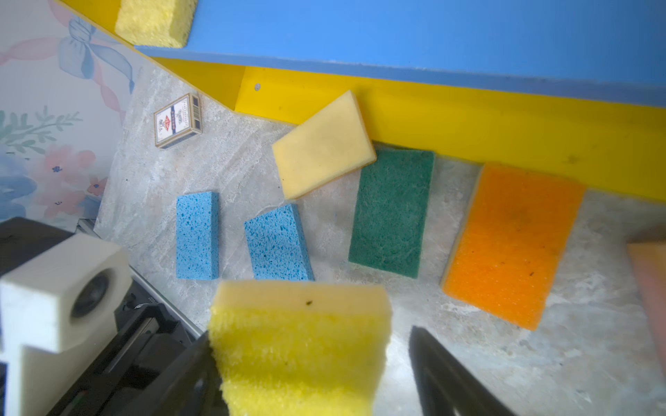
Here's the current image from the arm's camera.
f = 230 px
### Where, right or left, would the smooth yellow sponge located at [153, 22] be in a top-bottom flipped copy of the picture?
Left

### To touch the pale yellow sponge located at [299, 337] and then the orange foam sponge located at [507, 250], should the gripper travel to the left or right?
Right

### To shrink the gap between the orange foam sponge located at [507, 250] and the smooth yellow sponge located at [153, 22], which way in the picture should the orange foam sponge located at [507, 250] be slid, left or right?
Left

